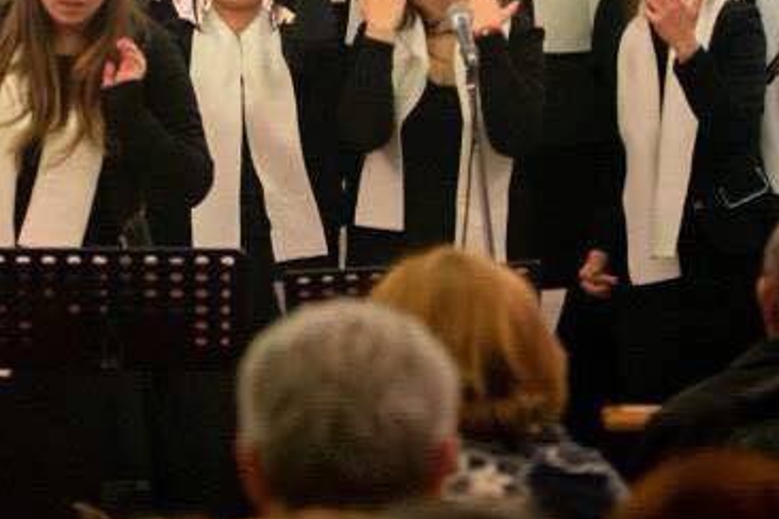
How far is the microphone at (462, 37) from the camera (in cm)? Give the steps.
Edge pixels: (458, 8), (471, 74)
Real size across the line of sight ≈ 17.3 cm
Size in the image = √((471 - 458)² + (74 - 8)²) = 67 px
Focal length ≈ 2530 px
Depth = focal length · real size / size in the image = 2530 · 17.3 / 67 = 653.3 cm
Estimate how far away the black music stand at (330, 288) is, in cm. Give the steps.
Edge pixels: (277, 290), (386, 269)
Real size across the line of sight ≈ 21.8 cm
Size in the image = √((386 - 277)² + (290 - 269)²) = 111 px
Depth = focal length · real size / size in the image = 2530 · 21.8 / 111 = 496.9 cm
